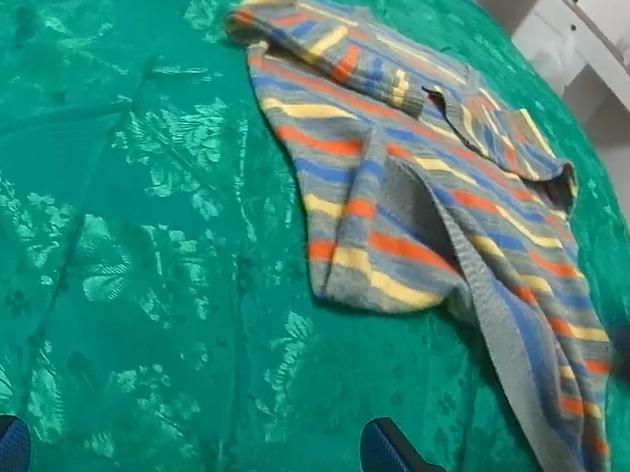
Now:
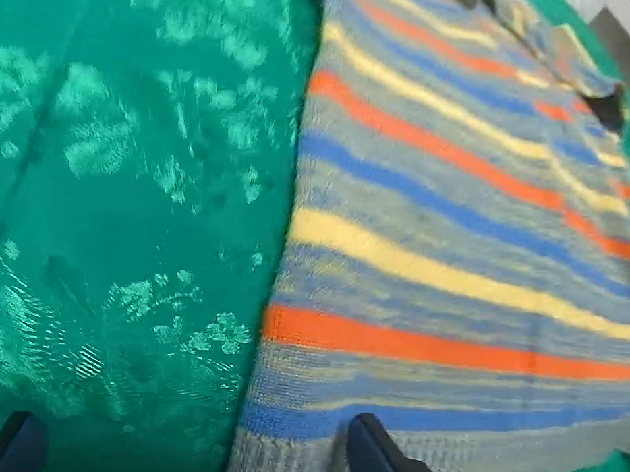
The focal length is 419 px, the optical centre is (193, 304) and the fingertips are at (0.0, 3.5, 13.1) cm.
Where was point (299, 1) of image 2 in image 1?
[255, 150]
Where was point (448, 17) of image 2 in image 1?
[391, 132]
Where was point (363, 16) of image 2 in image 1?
[304, 158]
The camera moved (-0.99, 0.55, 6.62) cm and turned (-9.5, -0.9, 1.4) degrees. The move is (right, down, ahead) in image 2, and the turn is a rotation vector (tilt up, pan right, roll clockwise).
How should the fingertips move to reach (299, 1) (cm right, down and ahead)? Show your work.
Same point in image 1: (255, 150)
Lens distortion: too large to triangulate
Depth ≈ 13.9 cm
Right of the camera ≈ 4.5 cm
Down from the camera ≈ -12.8 cm
From the fingertips = (right, down, depth) - fingertips = (4.5, -12.8, 13.9) - (0.0, 3.5, 13.1) = (4.5, -16.3, 0.8) cm
Between the fingers? no
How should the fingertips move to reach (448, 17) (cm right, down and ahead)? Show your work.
Same point in image 1: (391, 132)
Lens distortion: too large to triangulate
Depth ≈ 16.9 cm
Right of the camera ≈ 15.1 cm
Down from the camera ≈ -17.0 cm
From the fingertips = (right, down, depth) - fingertips = (15.1, -17.0, 16.9) - (0.0, 3.5, 13.1) = (15.1, -20.5, 3.8) cm
Between the fingers? no
